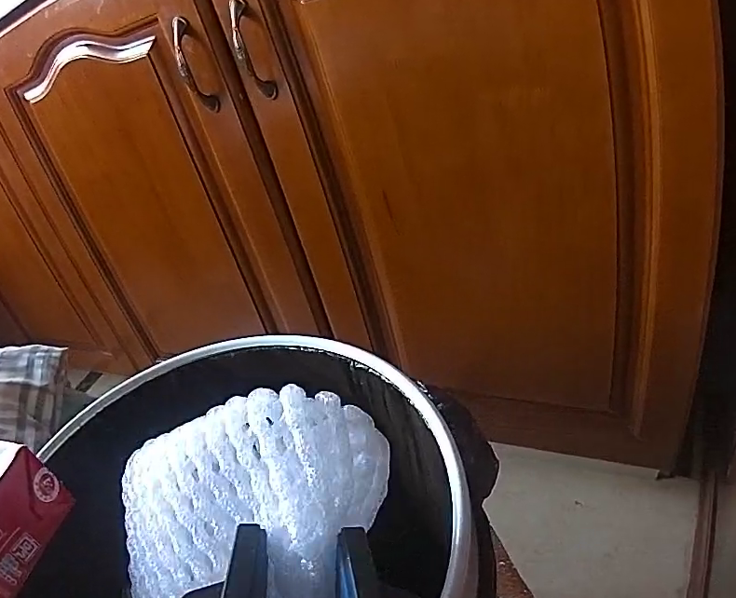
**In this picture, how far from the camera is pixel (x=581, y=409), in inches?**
25 inches

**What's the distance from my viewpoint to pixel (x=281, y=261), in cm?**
69 centimeters

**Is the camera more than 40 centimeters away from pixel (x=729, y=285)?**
yes

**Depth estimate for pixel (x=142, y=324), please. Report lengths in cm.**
92 centimeters

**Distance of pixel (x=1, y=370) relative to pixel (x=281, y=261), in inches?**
15 inches

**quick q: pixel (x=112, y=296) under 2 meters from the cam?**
yes

